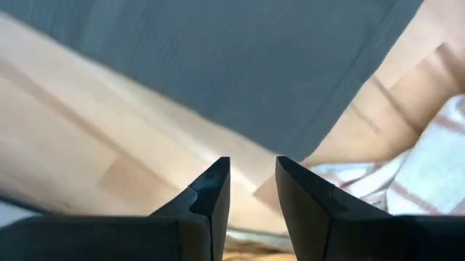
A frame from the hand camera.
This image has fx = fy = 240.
Fingertips to the cloth seen at (265,62), what's the distance in meters? Round it. about 0.08 meters
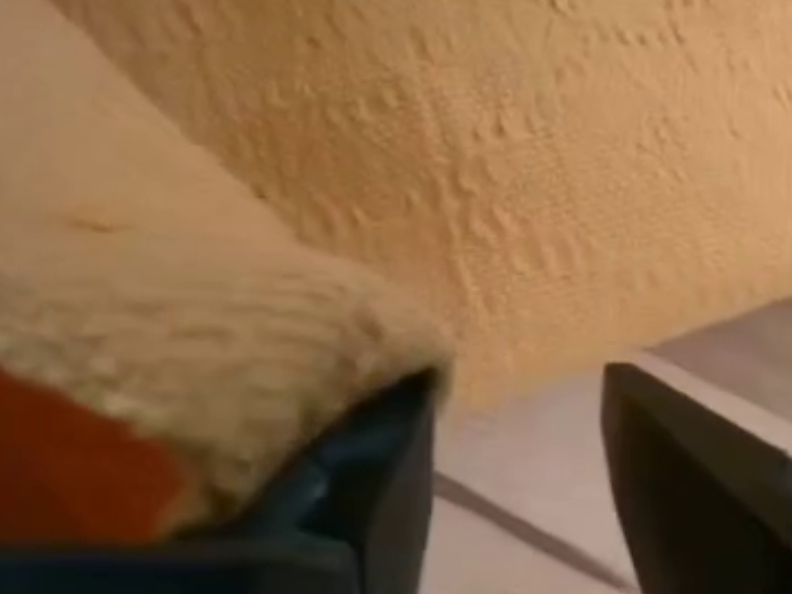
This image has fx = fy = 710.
Fingertips to the towel seen at (630,108), what's the distance in meters? Round it. about 0.09 meters
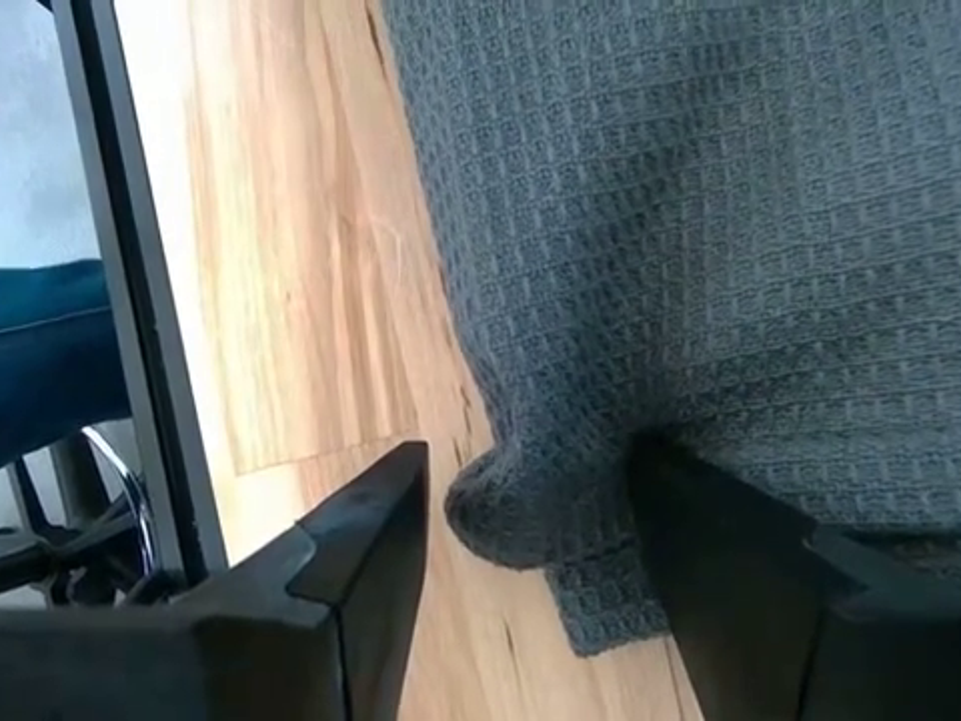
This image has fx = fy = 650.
Fingertips to the cloth seen at (773,197), what's the distance in meters? Round it. about 0.05 meters
